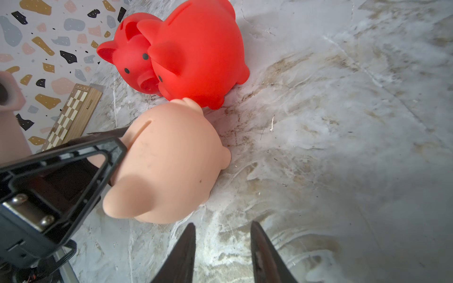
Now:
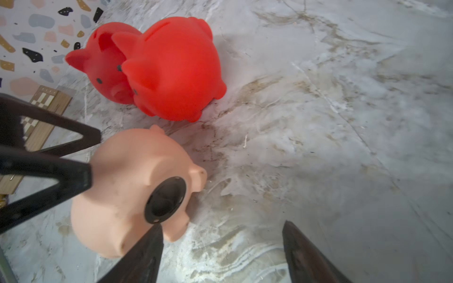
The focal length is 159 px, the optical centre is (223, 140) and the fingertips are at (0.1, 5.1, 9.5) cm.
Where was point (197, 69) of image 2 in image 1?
[221, 49]
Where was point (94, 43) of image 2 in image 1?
[121, 33]
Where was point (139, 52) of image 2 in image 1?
[162, 36]
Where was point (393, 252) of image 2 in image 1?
out of view
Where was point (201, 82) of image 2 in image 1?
[225, 62]
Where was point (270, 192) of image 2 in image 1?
[301, 176]
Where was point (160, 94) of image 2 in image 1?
[183, 77]
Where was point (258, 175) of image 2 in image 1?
[287, 158]
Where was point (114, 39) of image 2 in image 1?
[139, 26]
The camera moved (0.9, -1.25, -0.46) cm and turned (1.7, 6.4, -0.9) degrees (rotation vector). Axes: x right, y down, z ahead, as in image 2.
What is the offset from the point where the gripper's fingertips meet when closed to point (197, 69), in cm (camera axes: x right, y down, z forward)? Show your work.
In image 1: (221, 49)
Lens distortion: small, but non-square pixels can throw off triangulation
Estimated depth ~ 17.4 cm
Right of the camera ~ -2.8 cm
Down from the camera ~ -7.2 cm
From the fingertips = (right, down, depth) - fingertips = (-2.8, -7.2, 17.4) - (0.1, 5.1, 9.5) = (-2.9, -12.3, 7.9) cm
Would the fingertips close on that exact spot? no
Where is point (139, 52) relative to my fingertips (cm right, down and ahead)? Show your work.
In image 1: (162, 36)
Lens distortion: small
With the camera's turn undone = (162, 36) rotated by (-1.7, -6.4, 0.9) degrees = (144, 37)
Shift in y = 37 - 52 = -15 px
Pixels from centre = 37 - 140 = -103 px
Depth = (focal length * move down - pixels from centre * move ahead) / shift = (159 * (-1.25) - (-103) * (-0.46)) / (-15) = (-198.75 - 47.38) / (-15) = -246.13 / (-15) = 16.4 cm
Right of the camera ~ -8.7 cm
Down from the camera ~ -8.5 cm
From the fingertips = (right, down, depth) - fingertips = (-8.7, -8.5, 16.4) - (0.1, 5.1, 9.5) = (-8.8, -13.6, 6.9) cm
Would the fingertips close on that exact spot? no
